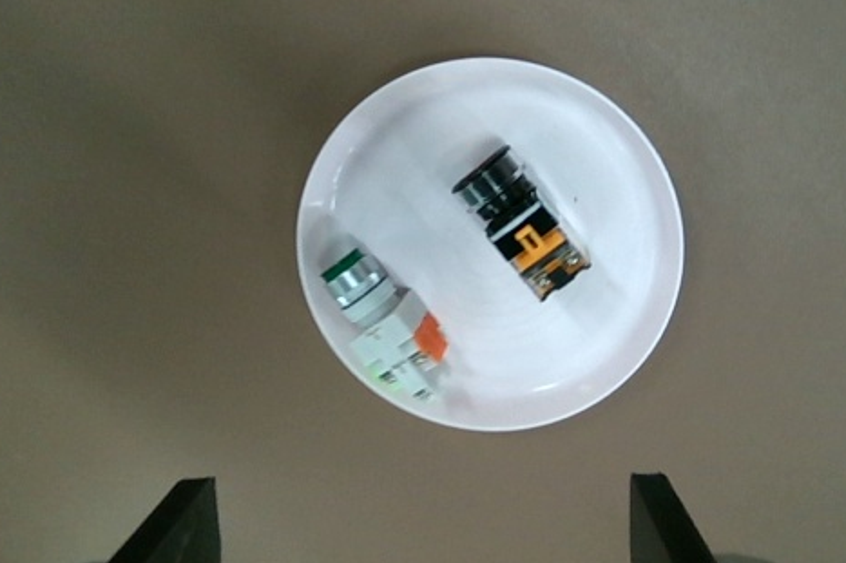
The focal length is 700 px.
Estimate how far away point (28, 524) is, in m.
0.429
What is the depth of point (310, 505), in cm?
40.2
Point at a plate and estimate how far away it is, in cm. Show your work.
Pixel: (531, 364)
Opposite edges: (298, 244), (682, 244)
Size in pixels = 682 - 298 = 384 px
Physical size ≈ 18.5 cm
Depth = focal length · physical size / size in pixels = 700 · 18.5 / 384 = 33.7 cm
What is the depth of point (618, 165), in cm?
32.9
